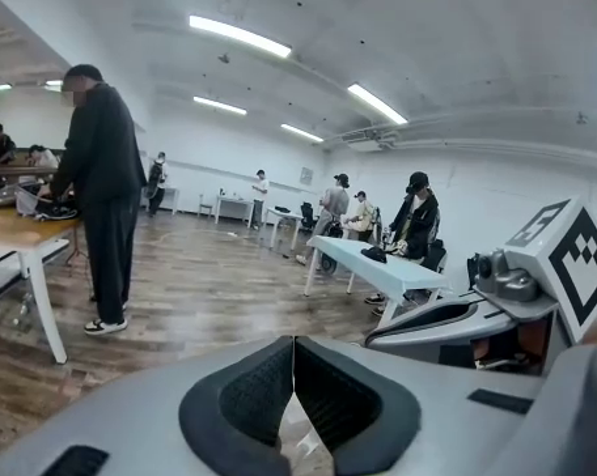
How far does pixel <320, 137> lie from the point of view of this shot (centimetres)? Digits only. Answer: 540.4
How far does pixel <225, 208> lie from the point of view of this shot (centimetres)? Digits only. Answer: 634.1
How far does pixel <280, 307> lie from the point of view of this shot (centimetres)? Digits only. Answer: 202.8
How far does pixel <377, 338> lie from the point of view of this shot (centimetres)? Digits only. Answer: 14.0
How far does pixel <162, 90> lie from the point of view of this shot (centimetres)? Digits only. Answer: 412.4
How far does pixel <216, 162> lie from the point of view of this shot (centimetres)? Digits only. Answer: 574.6
